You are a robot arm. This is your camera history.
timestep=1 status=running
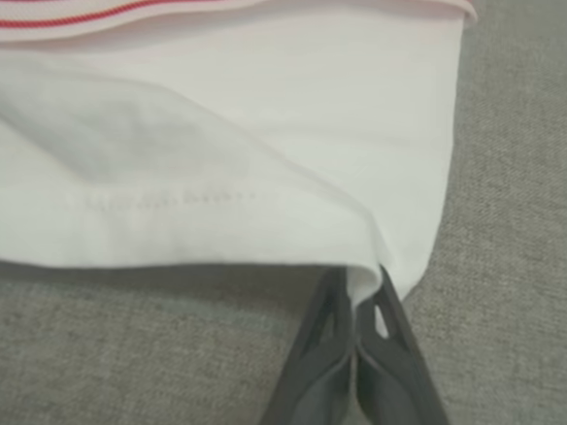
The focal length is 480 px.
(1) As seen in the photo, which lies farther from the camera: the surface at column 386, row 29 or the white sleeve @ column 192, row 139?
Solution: The surface at column 386, row 29 lies farther out.
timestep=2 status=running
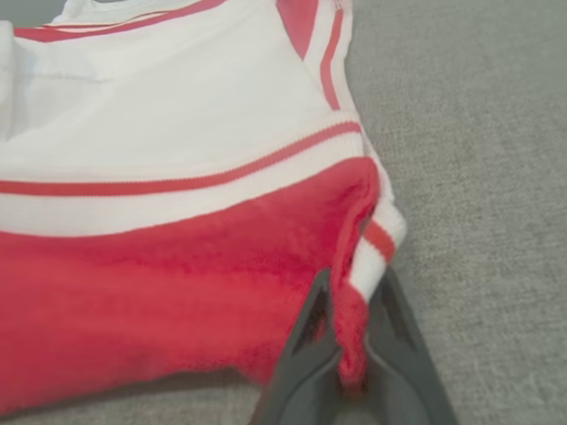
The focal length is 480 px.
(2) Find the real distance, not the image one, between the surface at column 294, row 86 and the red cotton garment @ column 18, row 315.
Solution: Roughly 3.7 in.
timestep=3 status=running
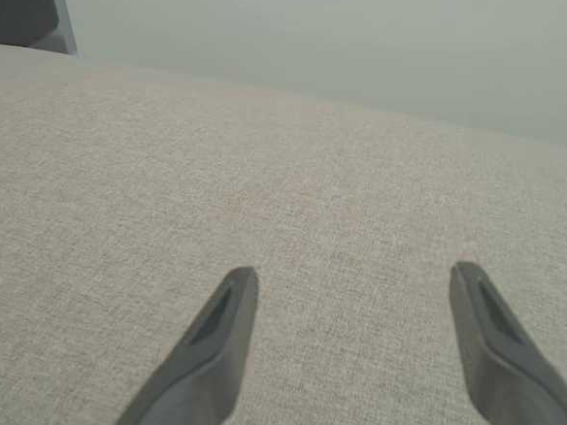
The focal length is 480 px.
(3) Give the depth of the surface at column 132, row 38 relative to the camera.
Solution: Estimated at 32.1 in.
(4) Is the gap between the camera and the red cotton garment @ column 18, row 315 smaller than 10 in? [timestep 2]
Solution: yes
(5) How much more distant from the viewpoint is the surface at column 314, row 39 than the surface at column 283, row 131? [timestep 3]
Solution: Roughly 13.2 in farther from the camera.
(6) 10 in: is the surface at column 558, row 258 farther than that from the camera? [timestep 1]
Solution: no
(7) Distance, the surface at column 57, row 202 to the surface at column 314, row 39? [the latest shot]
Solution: The distance is about 20.2 in.
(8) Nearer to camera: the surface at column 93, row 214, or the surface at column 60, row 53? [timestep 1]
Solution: The closer one is the surface at column 93, row 214.
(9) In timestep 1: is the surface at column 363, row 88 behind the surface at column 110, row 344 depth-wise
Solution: yes
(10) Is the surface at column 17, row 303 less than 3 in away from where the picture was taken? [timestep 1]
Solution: no
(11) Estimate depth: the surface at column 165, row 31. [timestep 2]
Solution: Looks like 7.4 in.
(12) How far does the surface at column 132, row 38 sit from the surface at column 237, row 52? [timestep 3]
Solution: Straight line: 7.4 in.
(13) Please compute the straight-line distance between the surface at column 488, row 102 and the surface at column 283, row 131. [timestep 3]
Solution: 16.7 in
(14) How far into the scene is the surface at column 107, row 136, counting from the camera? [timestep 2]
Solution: Approximately 5.9 in.
